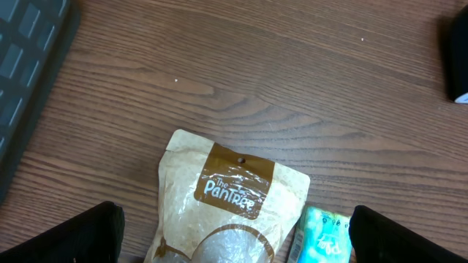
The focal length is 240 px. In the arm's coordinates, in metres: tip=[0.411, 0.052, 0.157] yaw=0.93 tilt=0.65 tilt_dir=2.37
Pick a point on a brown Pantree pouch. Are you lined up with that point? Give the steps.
Brown Pantree pouch: at (232, 196)
Where the gripper would land if it went straight down: (219, 192)
Gap right in the picture ≈ 0.014 m
Gap up in the picture ≈ -0.003 m
Picture right, in the arm's axes = (cos(yaw), sin(yaw)) = (cos(0.93), sin(0.93)) = (0.598, 0.802)
Picture up, in the arm's axes = (-sin(yaw), cos(yaw)) = (-0.802, 0.598)
Move = gap right × picture right + gap up × picture up = 0.014 × (0.598, 0.802) + (-0.003) × (-0.802, 0.598) = (0.011, 0.009) m
Goal = tip + move = (0.411, 0.052) + (0.011, 0.009) = (0.422, 0.061) m
Length of the move = √(0.011² + 0.009²) = 0.014 m
Lined up (within 0.02 m)? 0.014 < 0.02, so yes
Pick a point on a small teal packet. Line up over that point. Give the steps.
Small teal packet: at (322, 245)
Where the gripper would land if it went straight down: (219, 192)
Gap right in the picture ≈ 0.101 m
Gap up in the picture ≈ -0.050 m
Picture right, in the arm's axes = (cos(yaw), sin(yaw)) = (cos(0.93), sin(0.93)) = (0.598, 0.802)
Picture up, in the arm's axes = (-sin(yaw), cos(yaw)) = (-0.802, 0.598)
Move = gap right × picture right + gap up × picture up = 0.101 × (0.598, 0.802) + (-0.050) × (-0.802, 0.598) = (0.100, 0.051) m
Goal = tip + move = (0.411, 0.052) + (0.100, 0.051) = (0.511, 0.103) m
Length of the move = √(0.100² + 0.051²) = 0.112 m
Already lined up (within 0.02 m)? 0.112 ≥ 0.02, so no
